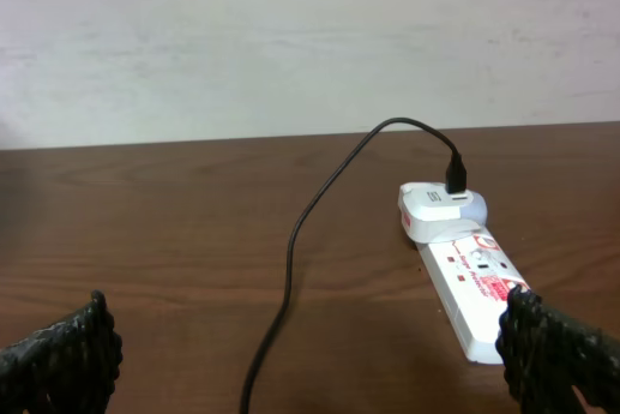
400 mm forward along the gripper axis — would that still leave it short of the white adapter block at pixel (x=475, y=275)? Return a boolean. false
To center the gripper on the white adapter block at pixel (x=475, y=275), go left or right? right
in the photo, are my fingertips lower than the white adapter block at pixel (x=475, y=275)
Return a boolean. true
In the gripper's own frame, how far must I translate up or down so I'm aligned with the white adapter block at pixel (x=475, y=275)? down by 108 mm
